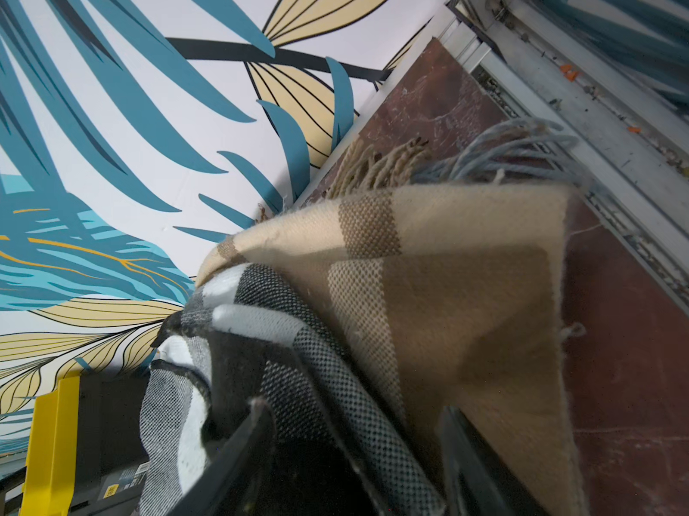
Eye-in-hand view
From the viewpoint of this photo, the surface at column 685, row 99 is 14.8 cm away.
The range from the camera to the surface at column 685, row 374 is 11.7 cm.
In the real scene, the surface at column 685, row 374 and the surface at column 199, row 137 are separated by 34.5 cm, point to point.
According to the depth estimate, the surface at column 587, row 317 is 14.1 cm from the camera.
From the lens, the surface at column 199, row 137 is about 26.6 cm away.
